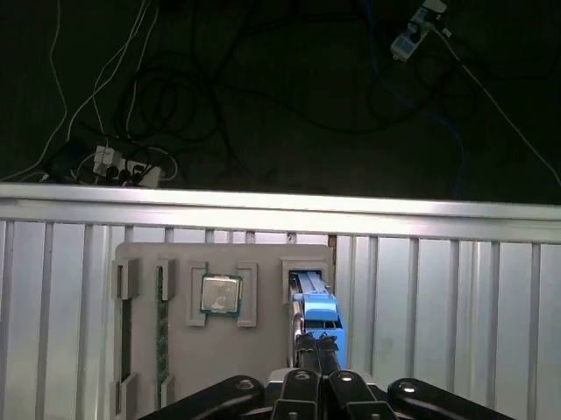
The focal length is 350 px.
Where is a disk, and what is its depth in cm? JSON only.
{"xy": [316, 307], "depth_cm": 18.4}
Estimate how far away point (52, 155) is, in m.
1.185
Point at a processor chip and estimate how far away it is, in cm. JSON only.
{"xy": [221, 293], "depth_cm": 31.5}
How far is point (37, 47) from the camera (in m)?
1.200
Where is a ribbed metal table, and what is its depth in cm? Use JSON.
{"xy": [439, 290], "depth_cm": 33.4}
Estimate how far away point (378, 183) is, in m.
1.160
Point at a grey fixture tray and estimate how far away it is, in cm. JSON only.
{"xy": [263, 349], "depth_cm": 32.4}
